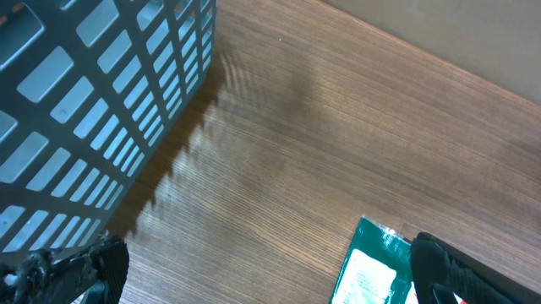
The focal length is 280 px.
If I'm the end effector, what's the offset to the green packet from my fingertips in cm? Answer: right 11.5 centimeters, down 18.5 centimeters and forward 13.9 centimeters
